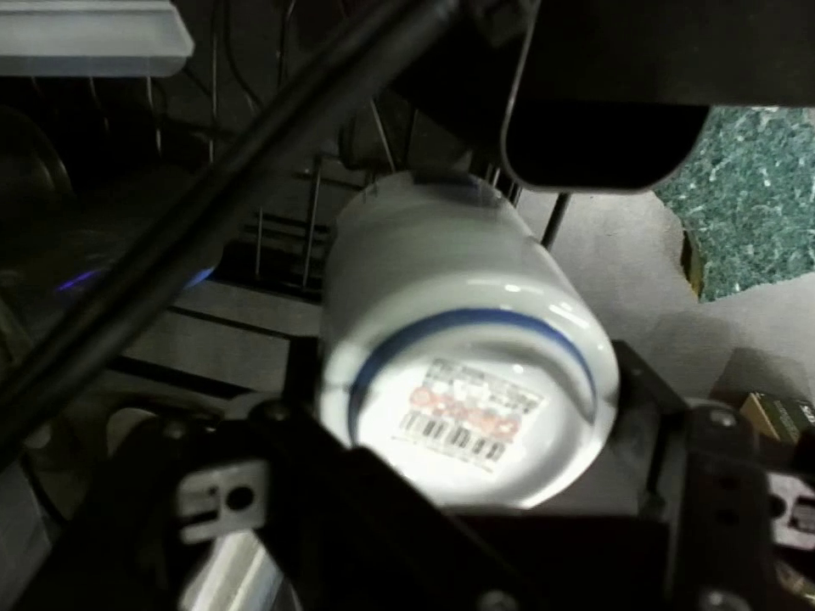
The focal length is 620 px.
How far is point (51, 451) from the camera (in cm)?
54.0
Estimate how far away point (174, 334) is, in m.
0.43
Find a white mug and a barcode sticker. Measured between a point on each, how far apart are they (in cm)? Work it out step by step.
White mug: pixel (455, 288), depth ≈ 13.4 cm
Barcode sticker: pixel (468, 415), depth ≈ 14.3 cm
Difference in the image plane ≈ 2.9 cm
Depth difference = 14.3 - 13.4 = 0.9 cm
Distance = sqrt(difference in the image plane^2 + depth difference^2) = sqrt(2.9^2 + 0.9^2) = 3.0 cm
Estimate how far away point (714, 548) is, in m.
0.08
